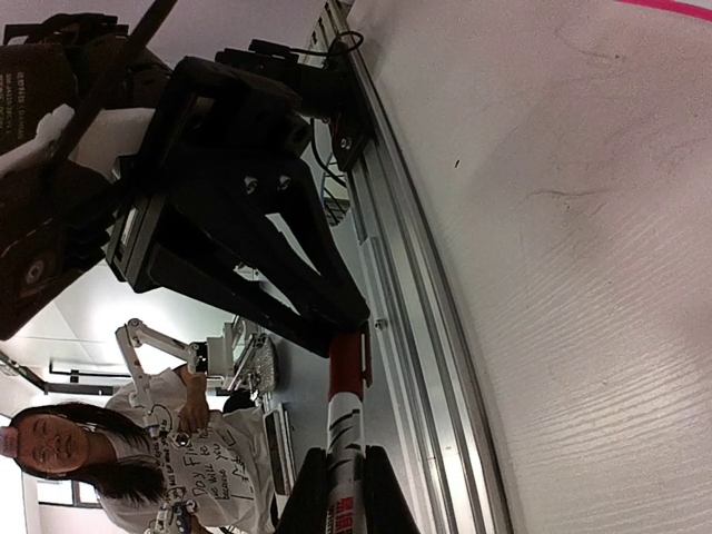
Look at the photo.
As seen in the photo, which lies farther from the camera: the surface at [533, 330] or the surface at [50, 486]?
The surface at [50, 486]

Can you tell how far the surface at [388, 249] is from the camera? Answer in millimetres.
347 mm

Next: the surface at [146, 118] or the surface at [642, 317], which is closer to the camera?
The surface at [146, 118]

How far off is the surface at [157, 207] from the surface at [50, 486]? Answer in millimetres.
4353 mm

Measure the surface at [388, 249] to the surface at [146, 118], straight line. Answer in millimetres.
255 mm

